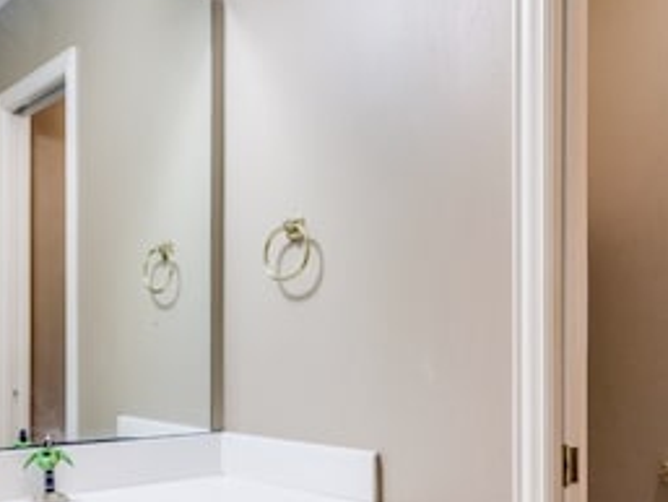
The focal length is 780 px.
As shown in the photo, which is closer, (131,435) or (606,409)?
(131,435)

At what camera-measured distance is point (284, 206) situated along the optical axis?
1913 mm

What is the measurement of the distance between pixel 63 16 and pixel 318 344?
3.22ft

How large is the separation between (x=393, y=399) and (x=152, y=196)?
0.84 metres

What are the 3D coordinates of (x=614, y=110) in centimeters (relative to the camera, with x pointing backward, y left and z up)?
(-255, -79, 39)

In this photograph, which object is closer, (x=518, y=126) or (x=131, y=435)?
(x=518, y=126)

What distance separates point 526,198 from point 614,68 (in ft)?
4.13

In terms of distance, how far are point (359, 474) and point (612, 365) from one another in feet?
3.68

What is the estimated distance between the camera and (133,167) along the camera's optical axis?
201 centimetres

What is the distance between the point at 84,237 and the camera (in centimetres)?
188

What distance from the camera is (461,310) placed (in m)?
1.55

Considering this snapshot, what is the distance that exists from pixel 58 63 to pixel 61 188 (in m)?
0.30

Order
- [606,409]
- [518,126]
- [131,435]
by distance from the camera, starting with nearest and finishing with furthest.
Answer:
1. [518,126]
2. [131,435]
3. [606,409]

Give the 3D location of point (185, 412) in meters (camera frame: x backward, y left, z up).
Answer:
(-1.95, 0.39, -0.42)

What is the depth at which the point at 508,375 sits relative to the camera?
4.84 feet

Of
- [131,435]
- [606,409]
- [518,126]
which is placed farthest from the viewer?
[606,409]

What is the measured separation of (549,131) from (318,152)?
0.55 metres

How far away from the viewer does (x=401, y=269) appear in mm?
1656

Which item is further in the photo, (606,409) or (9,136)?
(606,409)

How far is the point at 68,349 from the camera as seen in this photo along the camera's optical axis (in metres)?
1.80

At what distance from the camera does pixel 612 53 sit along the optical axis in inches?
101

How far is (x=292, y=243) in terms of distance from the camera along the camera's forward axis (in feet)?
6.20

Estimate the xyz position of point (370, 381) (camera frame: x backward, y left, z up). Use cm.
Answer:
(-168, -7, -28)
